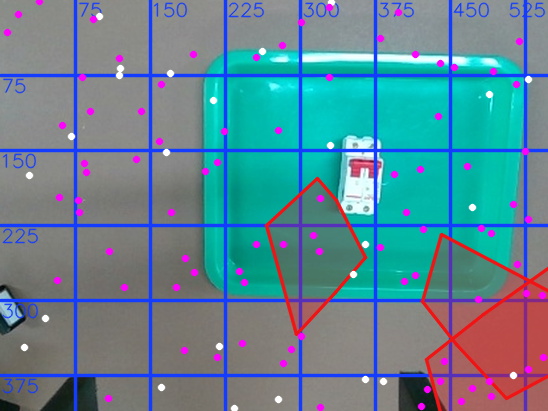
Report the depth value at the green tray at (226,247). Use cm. 57.1 centimetres
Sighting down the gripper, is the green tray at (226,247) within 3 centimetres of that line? Nope
